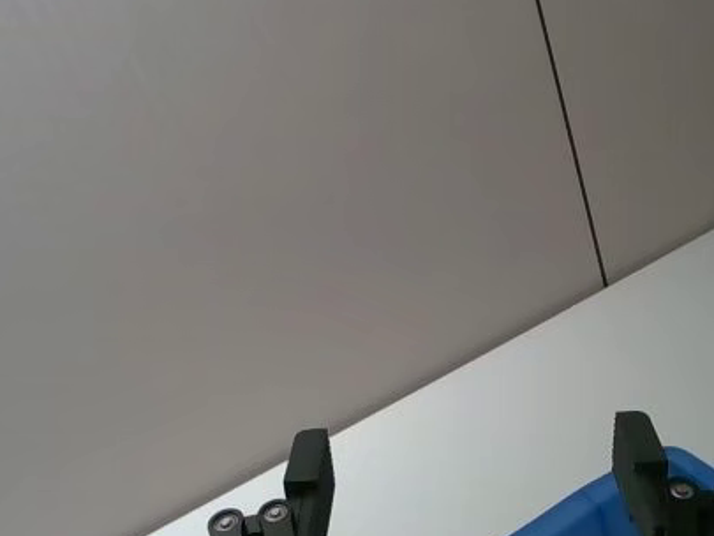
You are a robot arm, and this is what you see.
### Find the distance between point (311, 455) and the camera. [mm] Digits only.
165

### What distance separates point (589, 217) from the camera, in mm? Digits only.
607

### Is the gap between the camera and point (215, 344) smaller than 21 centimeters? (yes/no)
No.

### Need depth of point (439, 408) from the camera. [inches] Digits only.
21.1

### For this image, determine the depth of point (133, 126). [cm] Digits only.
45.2

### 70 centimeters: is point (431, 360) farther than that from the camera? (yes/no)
No.

